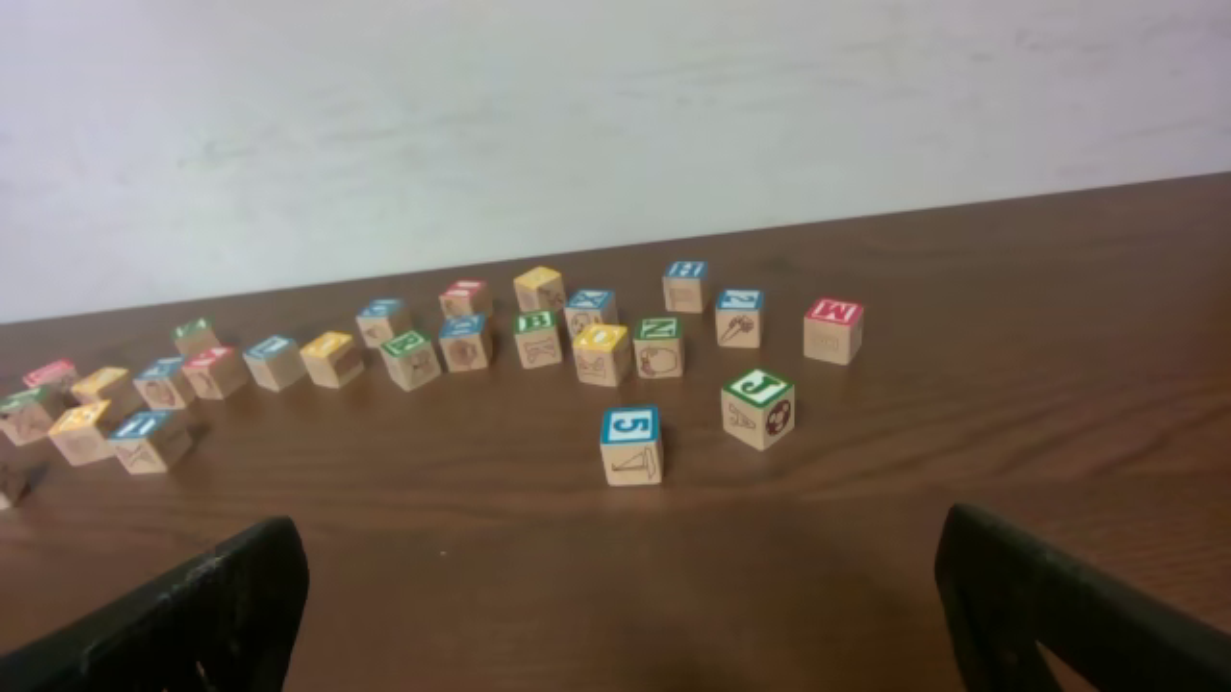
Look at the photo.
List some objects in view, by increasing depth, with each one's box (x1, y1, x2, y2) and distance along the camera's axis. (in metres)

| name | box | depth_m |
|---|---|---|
| wooden alphabet block | [600, 406, 664, 486] | 0.323 |
| wooden alphabet block | [721, 369, 794, 450] | 0.335 |
| wooden alphabet block | [804, 298, 864, 365] | 0.393 |
| wooden alphabet block | [108, 409, 192, 475] | 0.399 |
| wooden alphabet block | [633, 317, 685, 379] | 0.408 |
| wooden alphabet block | [573, 325, 631, 386] | 0.408 |
| wooden alphabet block | [716, 290, 764, 348] | 0.424 |
| wooden alphabet block | [515, 309, 564, 369] | 0.443 |
| wooden alphabet block | [381, 331, 442, 392] | 0.444 |
| wooden alphabet block | [439, 313, 492, 373] | 0.449 |
| wooden alphabet block | [565, 290, 617, 338] | 0.452 |
| wooden alphabet block | [300, 331, 364, 388] | 0.461 |
| wooden alphabet block | [244, 334, 308, 392] | 0.471 |
| wooden alphabet block | [664, 261, 708, 313] | 0.473 |
| wooden alphabet block | [183, 346, 248, 400] | 0.473 |
| wooden alphabet block | [356, 298, 412, 348] | 0.494 |
| wooden alphabet block | [514, 267, 565, 313] | 0.496 |
| wooden alphabet block | [440, 279, 492, 317] | 0.502 |
| wooden alphabet block | [173, 317, 221, 358] | 0.527 |

